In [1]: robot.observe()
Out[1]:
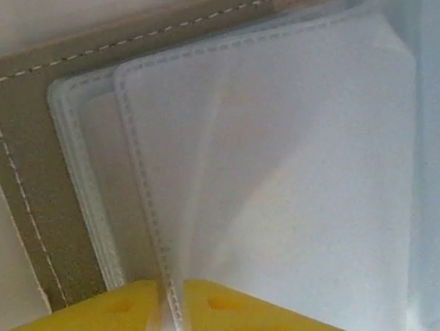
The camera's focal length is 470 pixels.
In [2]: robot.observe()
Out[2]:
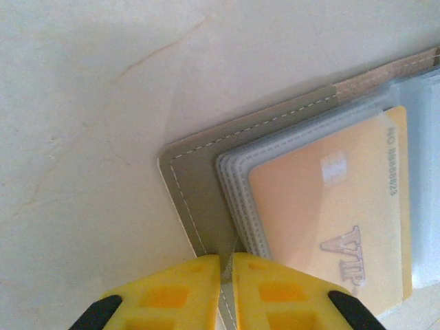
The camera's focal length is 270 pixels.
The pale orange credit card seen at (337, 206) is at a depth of 4 inches.
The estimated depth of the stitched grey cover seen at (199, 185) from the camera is 3 inches.
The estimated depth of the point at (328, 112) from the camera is 3 inches.
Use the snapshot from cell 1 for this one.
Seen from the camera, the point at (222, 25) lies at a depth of 4 inches.
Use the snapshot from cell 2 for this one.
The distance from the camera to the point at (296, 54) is 3 inches.
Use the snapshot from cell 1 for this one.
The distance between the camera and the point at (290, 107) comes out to 4 inches.
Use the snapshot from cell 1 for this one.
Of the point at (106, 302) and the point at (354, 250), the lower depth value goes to the point at (106, 302).
